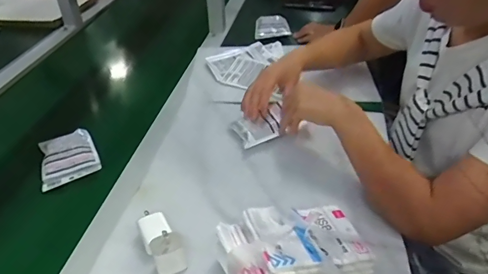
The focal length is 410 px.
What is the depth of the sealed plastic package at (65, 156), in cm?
73.1
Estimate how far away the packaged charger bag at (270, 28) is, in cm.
113.5
